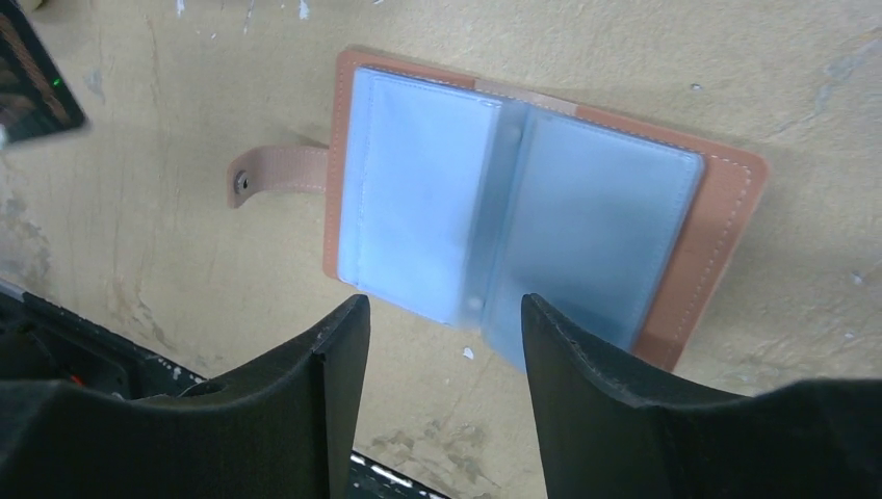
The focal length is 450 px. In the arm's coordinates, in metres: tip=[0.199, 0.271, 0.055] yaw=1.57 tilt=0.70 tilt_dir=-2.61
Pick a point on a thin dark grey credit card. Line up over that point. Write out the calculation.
Thin dark grey credit card: pixel (41, 111)
Where the gripper would land: (480, 270)
Gap right in the image ≈ -0.075 m
Gap up in the image ≈ 0.061 m
Image right, in the arm's axes = (cos(yaw), sin(yaw)) = (cos(1.57), sin(1.57)) = (0.001, 1.000)
Image up, in the arm's axes = (-sin(yaw), cos(yaw)) = (-1.000, 0.001)
Move = gap right · image right + gap up · image up = -0.075 · (0.001, 1.000) + 0.061 · (-1.000, 0.001) = (-0.061, -0.075) m
Target = tip + move = (0.199, 0.271) + (-0.061, -0.075) = (0.138, 0.196) m
Distance to move = √((-0.061)² + (-0.075)²) = 0.097 m
Lined up to begin with (within 0.02 m)? 0.097 ≥ 0.02, so no
